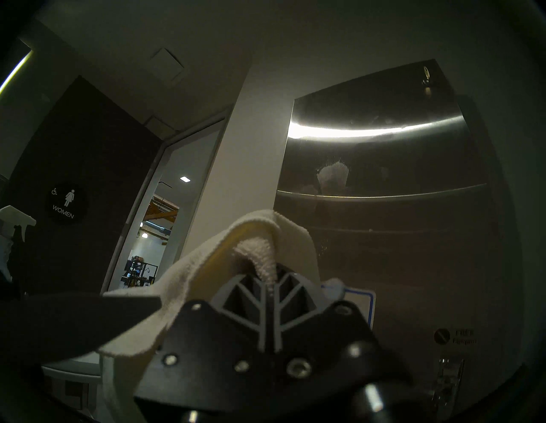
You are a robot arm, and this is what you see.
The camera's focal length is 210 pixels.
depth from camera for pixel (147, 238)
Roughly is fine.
Close to 496 centimeters.
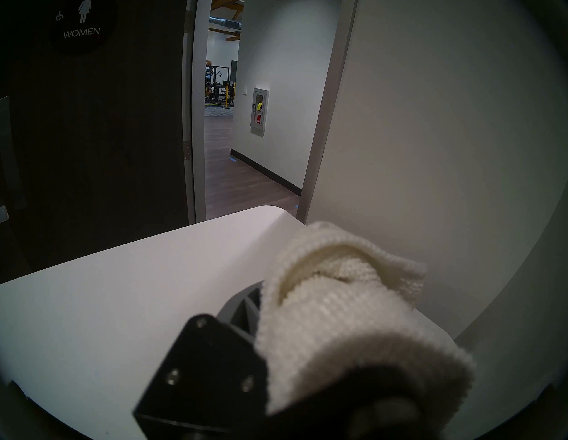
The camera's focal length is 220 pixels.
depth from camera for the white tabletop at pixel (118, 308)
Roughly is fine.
Close to 25 centimeters.
